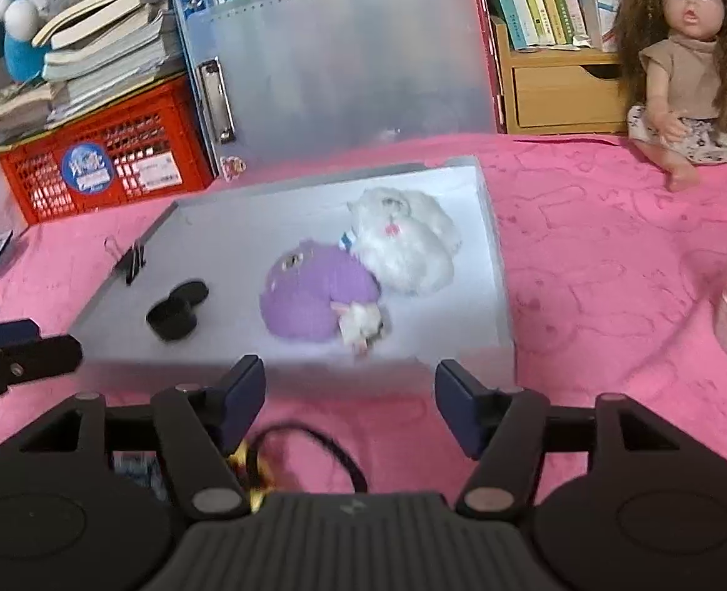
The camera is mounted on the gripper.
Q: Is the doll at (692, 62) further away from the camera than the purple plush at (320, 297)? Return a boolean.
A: True
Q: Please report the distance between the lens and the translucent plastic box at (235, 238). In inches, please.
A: 15.9 in.
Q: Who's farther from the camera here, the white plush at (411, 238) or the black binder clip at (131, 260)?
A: The black binder clip.
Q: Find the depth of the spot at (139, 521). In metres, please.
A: 0.051 m.
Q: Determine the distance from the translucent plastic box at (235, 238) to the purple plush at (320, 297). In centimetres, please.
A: 16.3 cm.
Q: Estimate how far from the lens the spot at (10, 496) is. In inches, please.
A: 1.9 in.
